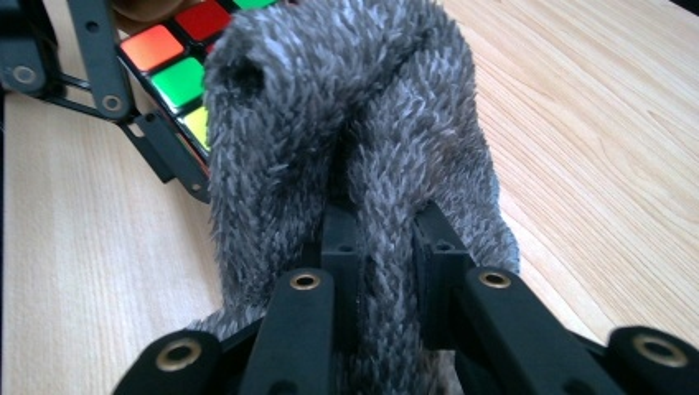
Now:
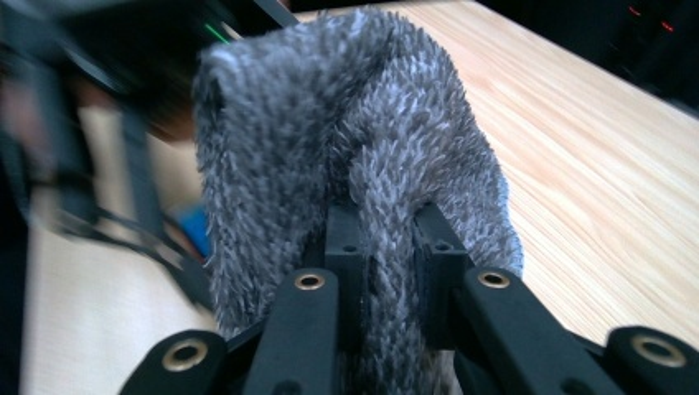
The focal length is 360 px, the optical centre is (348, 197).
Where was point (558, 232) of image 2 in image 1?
[560, 148]
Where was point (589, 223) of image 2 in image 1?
[595, 139]
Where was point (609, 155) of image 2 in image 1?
[625, 71]
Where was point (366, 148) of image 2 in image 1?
moved
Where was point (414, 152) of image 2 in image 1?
moved
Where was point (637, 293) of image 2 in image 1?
[637, 209]
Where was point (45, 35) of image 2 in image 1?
out of view
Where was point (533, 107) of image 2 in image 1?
[546, 21]
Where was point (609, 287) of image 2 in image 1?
[608, 202]
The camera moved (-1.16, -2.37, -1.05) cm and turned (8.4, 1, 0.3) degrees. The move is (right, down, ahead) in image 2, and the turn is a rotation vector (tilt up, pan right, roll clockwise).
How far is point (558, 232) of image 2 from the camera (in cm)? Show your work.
In image 1: (560, 148)
Lens distortion: small
With the camera's turn undone = (560, 148) rotated by (-8.4, -1, -0.3) degrees = (550, 200)
Disparity in y = 200 − 232 = -32 px
Pixels from centre = 200 − 197 = 3 px
Depth = (focal length × move down − pixels from centre × move ahead) ÷ disparity = (360 × (-2.37) − 3 × (-1.05)) ÷ (-32) = (-853.2 − (-3.15)) ÷ (-32) = -850.05 ÷ (-32) = 26.6 cm
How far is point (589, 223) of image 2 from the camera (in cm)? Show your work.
In image 1: (595, 139)
Lens distortion: small
With the camera's turn undone = (595, 139) rotated by (-8.4, -1, -0.3) degrees = (583, 191)
Disparity in y = 191 − 223 = -32 px
Pixels from centre = 191 − 197 = -6 px
Depth = (focal length × move down − pixels from centre × move ahead) ÷ disparity = (360 × (-2.37) − (-6) × (-1.05)) ÷ (-32) = (-853.2 − 6.3) ÷ (-32) = -859.5 ÷ (-32) = 26.9 cm
